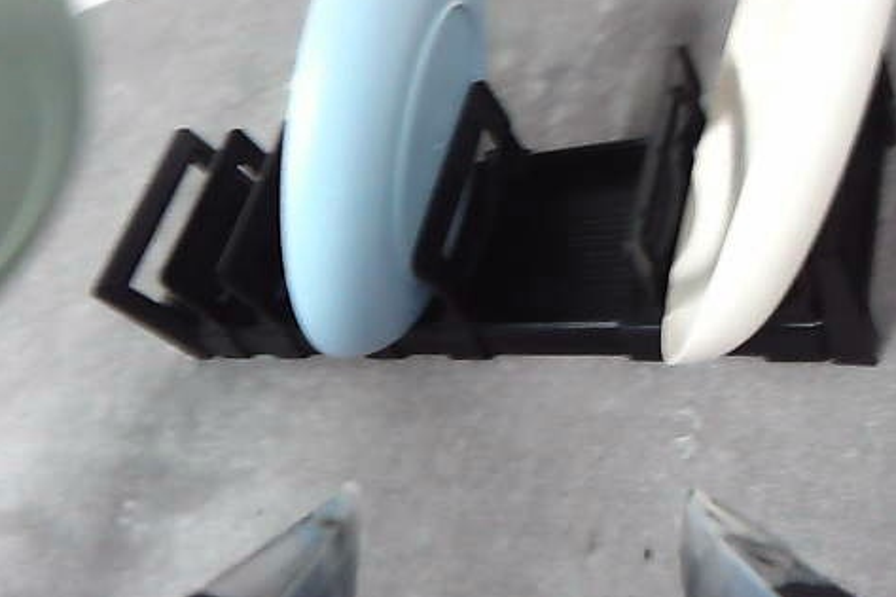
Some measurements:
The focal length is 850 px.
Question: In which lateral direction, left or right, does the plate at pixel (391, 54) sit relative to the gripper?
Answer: left

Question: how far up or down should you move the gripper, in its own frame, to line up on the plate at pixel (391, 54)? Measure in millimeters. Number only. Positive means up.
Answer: 61

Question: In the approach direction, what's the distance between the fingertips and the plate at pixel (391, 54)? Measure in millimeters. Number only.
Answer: 194

